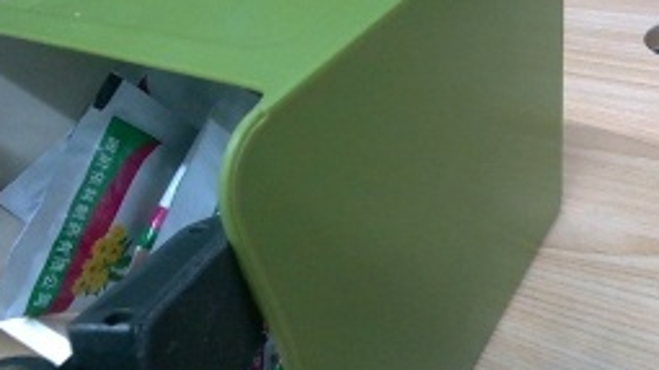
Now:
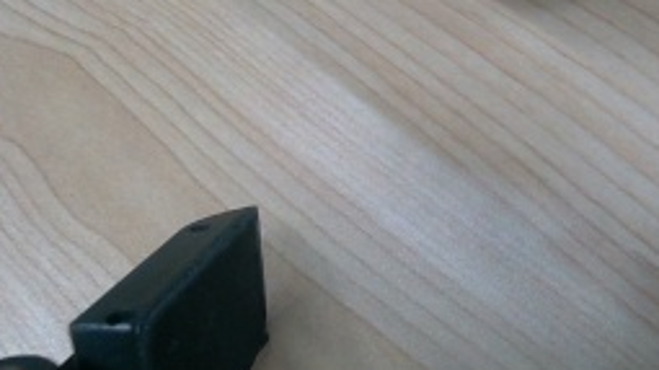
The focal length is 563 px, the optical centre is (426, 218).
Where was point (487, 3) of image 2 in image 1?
out of view
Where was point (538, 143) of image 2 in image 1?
out of view
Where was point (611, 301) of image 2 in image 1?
out of view
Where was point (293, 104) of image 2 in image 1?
out of view
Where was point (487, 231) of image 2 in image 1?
out of view
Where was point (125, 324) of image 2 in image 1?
on the gripper
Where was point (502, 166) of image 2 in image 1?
out of view
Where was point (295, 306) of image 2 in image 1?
out of view
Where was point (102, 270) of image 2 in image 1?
out of view
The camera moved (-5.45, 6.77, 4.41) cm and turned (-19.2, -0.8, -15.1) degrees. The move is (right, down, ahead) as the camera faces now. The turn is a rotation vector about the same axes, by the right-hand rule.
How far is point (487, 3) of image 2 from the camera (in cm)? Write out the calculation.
Same point in image 1: out of view, so can't triangulate
Estimated depth ≈ 13.8 cm
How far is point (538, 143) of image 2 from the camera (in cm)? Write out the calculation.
Same point in image 1: out of view, so can't triangulate
Estimated depth ≈ 11.9 cm
